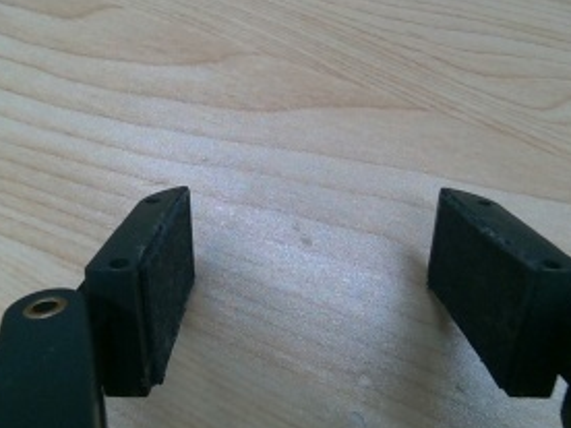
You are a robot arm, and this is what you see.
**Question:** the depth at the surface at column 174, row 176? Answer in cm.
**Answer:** 12.7 cm.

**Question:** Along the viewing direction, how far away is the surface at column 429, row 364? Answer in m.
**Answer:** 0.105 m.

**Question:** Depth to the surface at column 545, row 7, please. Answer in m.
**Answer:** 0.159 m.

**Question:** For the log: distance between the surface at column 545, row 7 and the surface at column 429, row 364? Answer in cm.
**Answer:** 13.4 cm.

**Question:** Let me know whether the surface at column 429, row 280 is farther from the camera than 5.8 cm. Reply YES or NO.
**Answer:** YES.

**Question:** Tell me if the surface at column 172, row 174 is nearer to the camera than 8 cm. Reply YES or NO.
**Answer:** NO.

